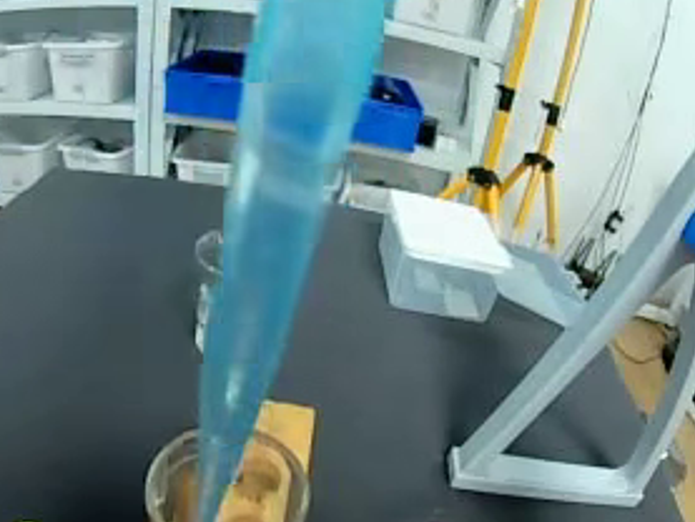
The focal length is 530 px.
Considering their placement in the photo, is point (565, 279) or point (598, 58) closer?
point (565, 279)

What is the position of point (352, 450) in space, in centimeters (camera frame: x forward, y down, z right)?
(33.1, 12.2, 0.6)

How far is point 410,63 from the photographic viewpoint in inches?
84.78

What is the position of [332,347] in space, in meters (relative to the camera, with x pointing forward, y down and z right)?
(0.420, 0.069, -0.012)

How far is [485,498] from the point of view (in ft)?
1.041

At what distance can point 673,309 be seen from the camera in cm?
239.9

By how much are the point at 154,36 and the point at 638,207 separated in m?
2.283

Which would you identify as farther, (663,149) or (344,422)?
(663,149)

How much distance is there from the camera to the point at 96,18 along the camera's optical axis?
195.3 centimetres

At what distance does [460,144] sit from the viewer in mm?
2018

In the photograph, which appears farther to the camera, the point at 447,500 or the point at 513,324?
the point at 513,324

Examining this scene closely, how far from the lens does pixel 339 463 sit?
31.9cm

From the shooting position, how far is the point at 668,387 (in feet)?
0.979

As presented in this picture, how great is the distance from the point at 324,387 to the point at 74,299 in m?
0.224

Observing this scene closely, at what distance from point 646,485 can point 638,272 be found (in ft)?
0.726

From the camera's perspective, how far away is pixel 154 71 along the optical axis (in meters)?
1.650

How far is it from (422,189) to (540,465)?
199.5 centimetres

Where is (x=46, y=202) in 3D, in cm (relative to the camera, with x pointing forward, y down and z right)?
(54.7, -8.0, -34.5)

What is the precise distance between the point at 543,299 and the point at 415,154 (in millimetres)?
1334

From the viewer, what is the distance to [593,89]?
2133mm

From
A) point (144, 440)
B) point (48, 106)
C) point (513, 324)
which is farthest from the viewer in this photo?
point (48, 106)

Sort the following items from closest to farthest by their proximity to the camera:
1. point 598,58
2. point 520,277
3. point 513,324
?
point 513,324, point 520,277, point 598,58

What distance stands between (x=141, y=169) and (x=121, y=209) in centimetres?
138.6
